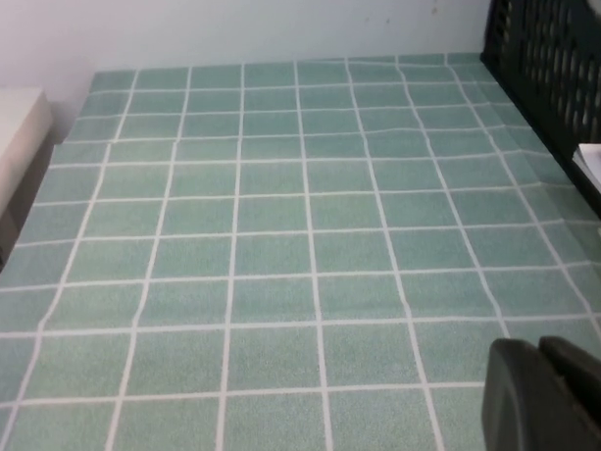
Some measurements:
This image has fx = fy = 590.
How far back from the lens is the point at 196,12 (inches)? Number only. 21.0
Who's closer to the camera, the point at 517,282 or the point at 160,419? point at 160,419
Find which of the point at 99,238 and the point at 24,70 lies farther from the camera. point at 24,70
